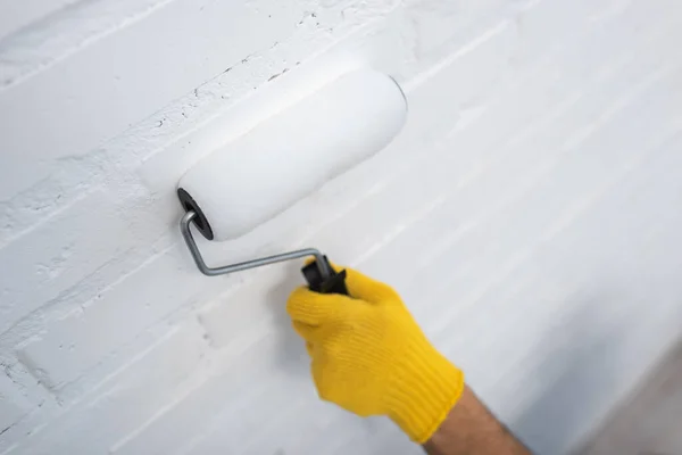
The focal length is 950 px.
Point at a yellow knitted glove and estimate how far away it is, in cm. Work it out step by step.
Position in the image: (375, 356)
Opposite edges: (300, 288), (443, 418)
Size in the image = √((443 − 300)² + (418 − 288)²) = 193 px
Physical size ≈ 15.3 cm
Depth = focal length × physical size / size in the image = 950 × 15.3 / 193 = 75.3 cm
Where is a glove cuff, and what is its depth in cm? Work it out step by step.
Position in the image: (423, 391)
Opposite edges: (410, 438), (434, 348)
Size in the image = √((434 − 410)² + (438 − 348)²) = 93 px
Physical size ≈ 7.5 cm
Depth = focal length × physical size / size in the image = 950 × 7.5 / 93 = 76.6 cm
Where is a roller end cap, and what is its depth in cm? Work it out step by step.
Position in the image: (198, 211)
Opposite edges: (179, 188), (211, 239)
Size in the image = √((211 − 179)² + (239 − 188)²) = 60 px
Physical size ≈ 3.9 cm
Depth = focal length × physical size / size in the image = 950 × 3.9 / 60 = 61.8 cm
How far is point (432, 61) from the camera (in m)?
0.71
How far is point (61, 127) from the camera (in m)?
0.55
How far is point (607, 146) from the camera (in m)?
0.95
